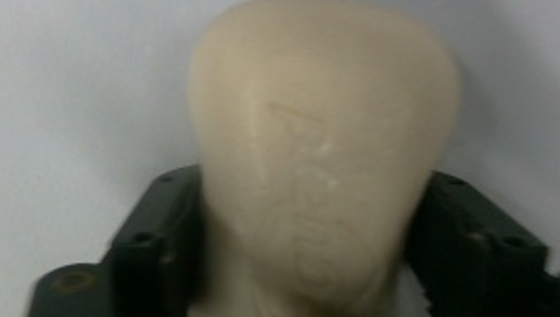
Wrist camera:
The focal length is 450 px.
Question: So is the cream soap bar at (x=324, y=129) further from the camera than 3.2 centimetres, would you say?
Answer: yes

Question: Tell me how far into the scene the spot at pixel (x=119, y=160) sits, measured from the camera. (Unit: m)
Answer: approximately 0.109 metres

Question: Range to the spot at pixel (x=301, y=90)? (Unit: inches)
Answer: approximately 2.8 inches

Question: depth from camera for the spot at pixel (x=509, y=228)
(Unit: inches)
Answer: approximately 2.9 inches

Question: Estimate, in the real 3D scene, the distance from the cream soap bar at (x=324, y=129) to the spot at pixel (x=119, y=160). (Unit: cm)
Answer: approximately 6.1 centimetres

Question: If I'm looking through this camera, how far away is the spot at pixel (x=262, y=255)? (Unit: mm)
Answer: approximately 74 millimetres

